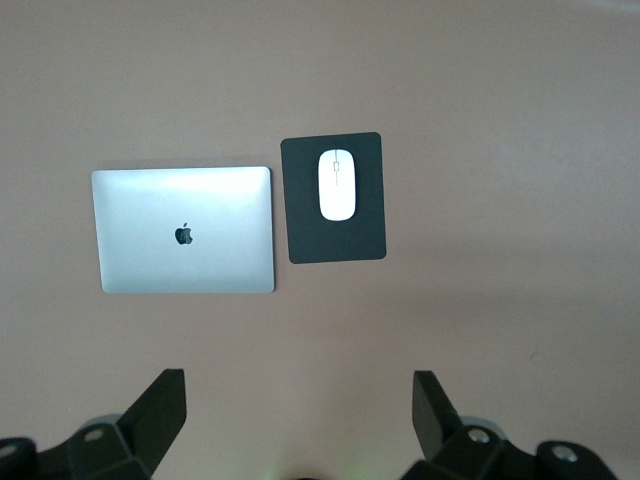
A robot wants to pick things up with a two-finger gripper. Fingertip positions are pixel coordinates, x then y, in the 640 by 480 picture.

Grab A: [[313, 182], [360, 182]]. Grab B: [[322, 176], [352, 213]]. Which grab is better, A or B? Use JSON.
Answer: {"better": "A", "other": "too_narrow"}

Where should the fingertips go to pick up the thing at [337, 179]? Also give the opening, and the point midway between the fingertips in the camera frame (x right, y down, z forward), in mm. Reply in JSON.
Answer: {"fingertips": [[313, 185], [361, 186]], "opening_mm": 79, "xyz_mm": [23, -96, 638]}

